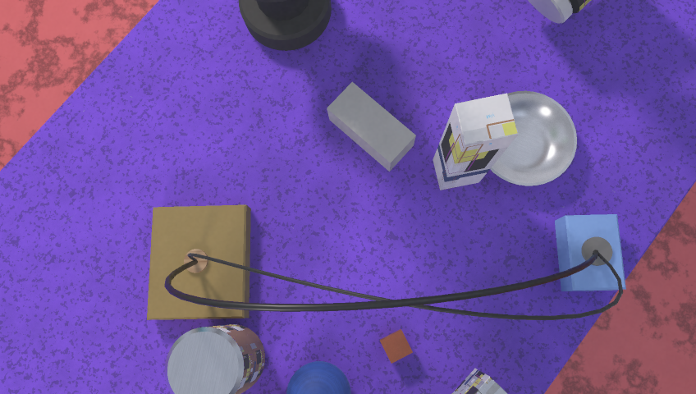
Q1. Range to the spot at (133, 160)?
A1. In this image, the depth of the spot at (133, 160) is roughly 0.663 m.

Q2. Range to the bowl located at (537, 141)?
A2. In this image, the depth of the bowl located at (537, 141) is roughly 0.641 m.

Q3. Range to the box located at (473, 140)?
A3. In this image, the depth of the box located at (473, 140) is roughly 0.464 m.

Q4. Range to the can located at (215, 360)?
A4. In this image, the depth of the can located at (215, 360) is roughly 0.504 m.

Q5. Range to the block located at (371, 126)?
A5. In this image, the depth of the block located at (371, 126) is roughly 0.617 m.

